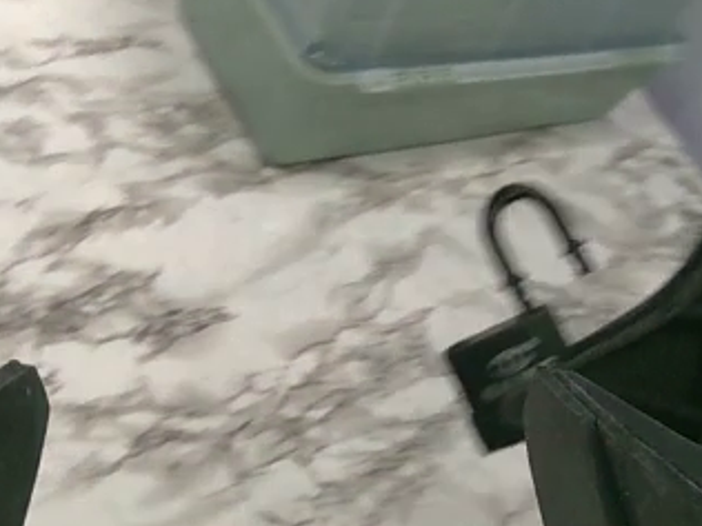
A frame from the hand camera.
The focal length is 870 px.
(1) How far does point (x=18, y=480) lie from the point of view of this shot? Roughly is fine.
Solution: 14 cm.
(2) what depth is point (x=358, y=87) at
Roughly is fine.
Solution: 58 cm.
(3) So is point (x=423, y=216) further from the camera than 120 cm, would you say? (Y/N)
Solution: N.
(4) Which is nearest the camera out of point (x=289, y=25) and point (x=529, y=138)?
Solution: Point (x=289, y=25).
(5) Between point (x=634, y=391) and point (x=21, y=473), what's closest to the camera?
Solution: Point (x=21, y=473).
(6) how far point (x=634, y=391) from point (x=423, y=216)
Roughly is fine.
Solution: 36 cm.
